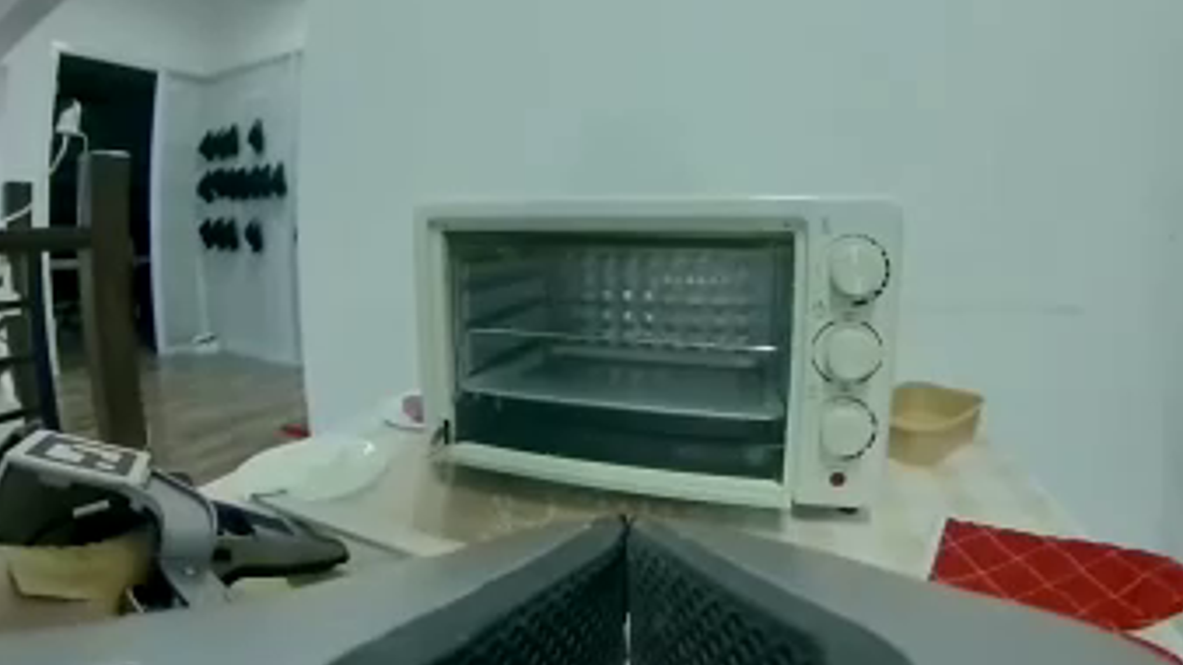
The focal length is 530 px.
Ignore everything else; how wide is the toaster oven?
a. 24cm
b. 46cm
a.
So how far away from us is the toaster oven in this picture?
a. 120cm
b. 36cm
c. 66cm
c.
